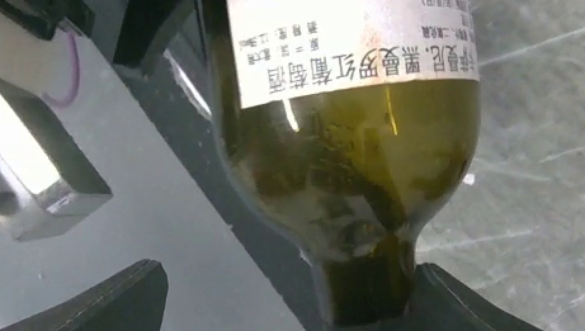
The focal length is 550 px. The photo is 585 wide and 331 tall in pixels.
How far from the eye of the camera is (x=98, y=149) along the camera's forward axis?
53.3cm

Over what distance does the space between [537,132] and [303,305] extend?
0.772 feet

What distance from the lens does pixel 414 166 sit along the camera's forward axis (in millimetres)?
130

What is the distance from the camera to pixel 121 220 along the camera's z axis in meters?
0.540

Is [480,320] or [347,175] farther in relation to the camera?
[347,175]

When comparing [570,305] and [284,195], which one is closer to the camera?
[284,195]

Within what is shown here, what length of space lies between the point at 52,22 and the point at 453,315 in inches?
5.08

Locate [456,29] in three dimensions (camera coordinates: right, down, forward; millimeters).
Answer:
(40, -33, 134)

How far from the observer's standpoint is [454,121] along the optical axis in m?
0.133

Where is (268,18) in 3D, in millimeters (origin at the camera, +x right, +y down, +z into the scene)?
(-5, -33, 127)

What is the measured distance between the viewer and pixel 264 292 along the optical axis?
1.605 ft

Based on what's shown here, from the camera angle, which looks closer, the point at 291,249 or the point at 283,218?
the point at 283,218

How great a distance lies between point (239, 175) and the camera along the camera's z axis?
0.466 ft

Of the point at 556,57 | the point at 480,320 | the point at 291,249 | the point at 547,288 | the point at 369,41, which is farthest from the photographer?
the point at 291,249

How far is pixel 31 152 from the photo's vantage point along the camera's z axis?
0.143 m

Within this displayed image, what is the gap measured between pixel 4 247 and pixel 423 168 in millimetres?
608

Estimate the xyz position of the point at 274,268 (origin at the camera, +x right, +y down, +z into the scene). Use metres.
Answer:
(-0.015, 0.090, 0.478)

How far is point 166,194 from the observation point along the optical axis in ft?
1.682

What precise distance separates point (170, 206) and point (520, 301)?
31.2 cm

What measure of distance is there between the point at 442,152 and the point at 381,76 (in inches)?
0.99

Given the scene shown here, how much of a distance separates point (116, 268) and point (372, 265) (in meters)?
0.469

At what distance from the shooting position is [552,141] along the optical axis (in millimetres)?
377

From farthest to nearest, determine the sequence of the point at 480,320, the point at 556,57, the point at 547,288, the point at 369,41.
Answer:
the point at 547,288 → the point at 556,57 → the point at 369,41 → the point at 480,320
